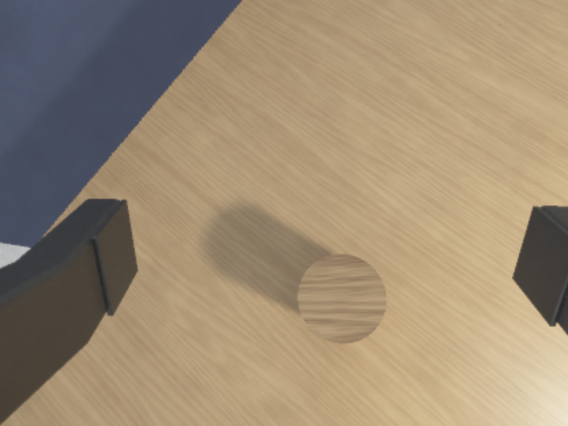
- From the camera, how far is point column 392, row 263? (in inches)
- 13.6 inches or so.
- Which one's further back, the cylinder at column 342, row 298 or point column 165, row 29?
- Farther: point column 165, row 29
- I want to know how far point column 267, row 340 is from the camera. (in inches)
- 13.7 inches.
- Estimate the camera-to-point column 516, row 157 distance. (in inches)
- That's 13.6 inches.
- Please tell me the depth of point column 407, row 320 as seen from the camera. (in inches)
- 13.2 inches from the camera.
